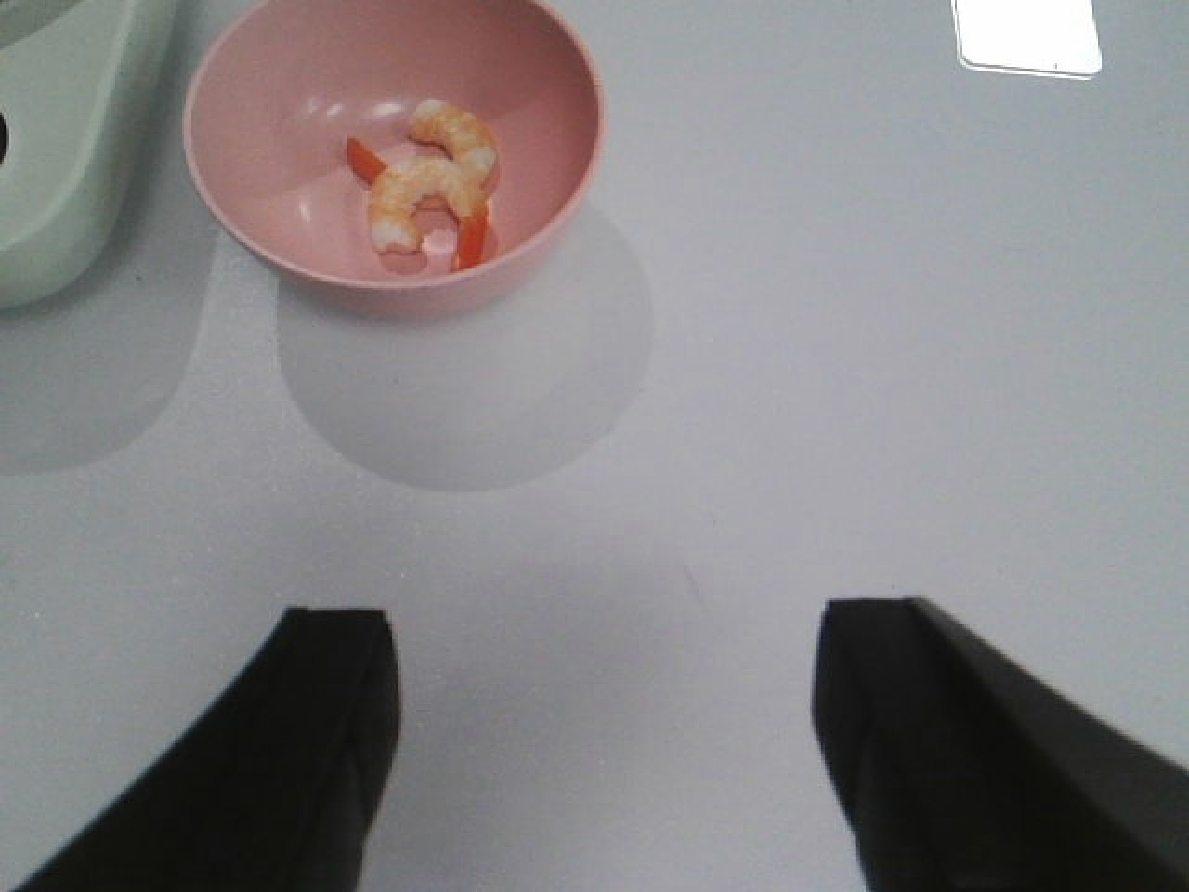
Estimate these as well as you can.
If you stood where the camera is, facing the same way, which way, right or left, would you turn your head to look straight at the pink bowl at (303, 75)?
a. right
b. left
b

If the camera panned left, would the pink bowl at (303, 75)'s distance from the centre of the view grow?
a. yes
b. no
b

